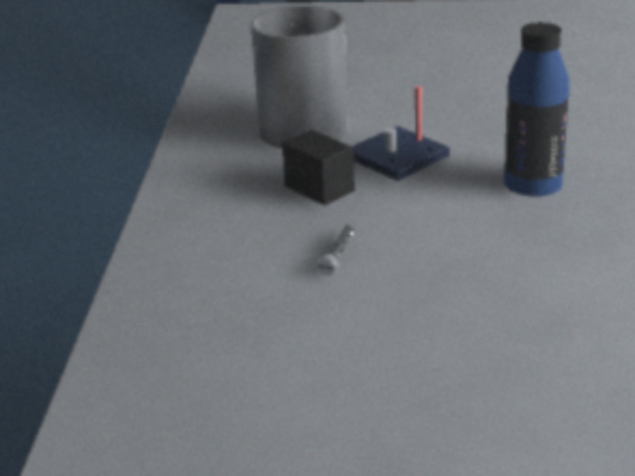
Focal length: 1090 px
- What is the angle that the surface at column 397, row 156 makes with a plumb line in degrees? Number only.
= 85
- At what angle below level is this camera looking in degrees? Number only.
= 31
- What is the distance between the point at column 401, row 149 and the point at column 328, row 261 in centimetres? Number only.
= 18.9
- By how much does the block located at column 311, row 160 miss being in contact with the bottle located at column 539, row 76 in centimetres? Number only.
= 12.1
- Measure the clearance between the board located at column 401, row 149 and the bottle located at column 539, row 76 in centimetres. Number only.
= 5.8
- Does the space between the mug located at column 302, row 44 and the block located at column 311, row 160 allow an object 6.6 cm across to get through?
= No
